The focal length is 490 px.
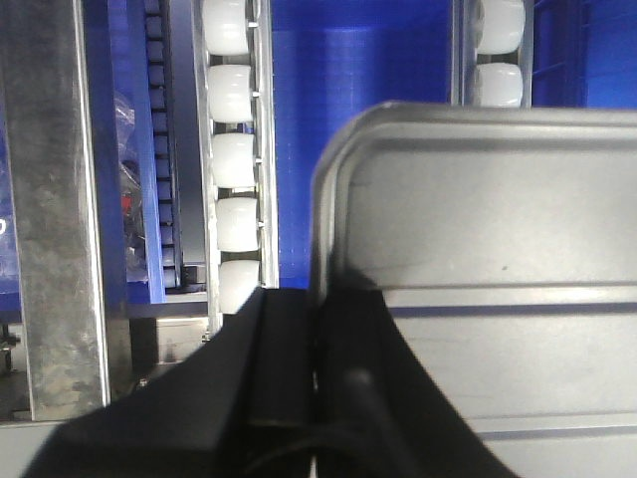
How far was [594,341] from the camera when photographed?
136 millimetres

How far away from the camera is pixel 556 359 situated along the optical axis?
136 millimetres

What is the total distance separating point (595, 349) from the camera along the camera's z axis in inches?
5.37

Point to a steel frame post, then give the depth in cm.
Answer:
(56, 200), 23.5 cm

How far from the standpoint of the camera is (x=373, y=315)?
0.100 m

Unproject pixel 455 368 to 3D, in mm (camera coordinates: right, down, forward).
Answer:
(40, 41, 133)

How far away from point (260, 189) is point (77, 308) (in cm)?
10.5

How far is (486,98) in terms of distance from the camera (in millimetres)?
246

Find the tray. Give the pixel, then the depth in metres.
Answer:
[498, 219], 0.121 metres

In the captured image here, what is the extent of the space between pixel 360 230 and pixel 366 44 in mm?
634

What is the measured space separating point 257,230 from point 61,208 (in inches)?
3.65

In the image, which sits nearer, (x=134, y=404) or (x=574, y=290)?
(x=134, y=404)

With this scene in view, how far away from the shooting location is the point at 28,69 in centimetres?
23.0

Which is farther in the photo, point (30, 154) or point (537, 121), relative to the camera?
point (30, 154)

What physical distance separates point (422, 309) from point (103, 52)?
0.211 metres

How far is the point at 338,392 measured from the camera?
0.247ft

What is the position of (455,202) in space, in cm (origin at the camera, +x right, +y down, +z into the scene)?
(3.5, -0.3, 11.7)

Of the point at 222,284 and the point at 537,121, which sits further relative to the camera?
the point at 222,284

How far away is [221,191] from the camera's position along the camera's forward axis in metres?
0.249
